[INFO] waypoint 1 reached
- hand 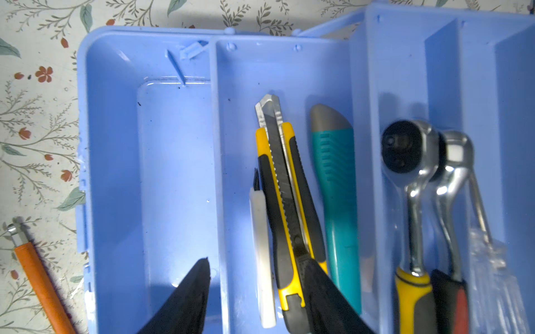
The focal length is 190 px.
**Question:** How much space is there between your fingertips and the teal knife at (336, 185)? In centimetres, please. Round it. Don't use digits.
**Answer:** eight centimetres

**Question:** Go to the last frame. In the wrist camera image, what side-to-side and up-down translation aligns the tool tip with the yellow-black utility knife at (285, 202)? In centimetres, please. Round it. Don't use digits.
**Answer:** two centimetres to the right; zero centimetres up

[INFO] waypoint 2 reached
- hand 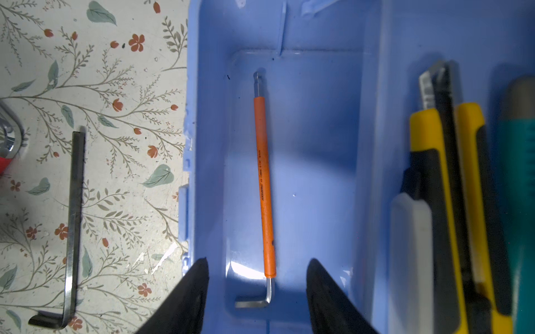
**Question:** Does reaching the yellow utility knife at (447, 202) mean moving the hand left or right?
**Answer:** right

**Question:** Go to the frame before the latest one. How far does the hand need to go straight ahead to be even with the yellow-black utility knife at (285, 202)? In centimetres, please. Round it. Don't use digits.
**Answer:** five centimetres

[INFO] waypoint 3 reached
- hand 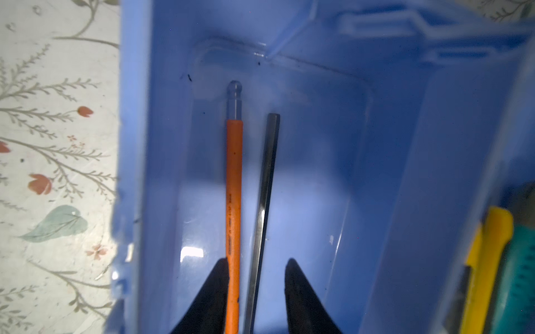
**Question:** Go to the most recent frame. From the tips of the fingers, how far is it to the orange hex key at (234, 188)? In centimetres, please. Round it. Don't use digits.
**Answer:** five centimetres

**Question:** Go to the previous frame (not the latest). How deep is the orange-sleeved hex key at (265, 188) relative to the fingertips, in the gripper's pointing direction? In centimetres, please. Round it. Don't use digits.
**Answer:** eight centimetres

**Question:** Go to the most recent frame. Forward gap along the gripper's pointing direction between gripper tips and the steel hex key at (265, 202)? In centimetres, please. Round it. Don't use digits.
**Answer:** five centimetres

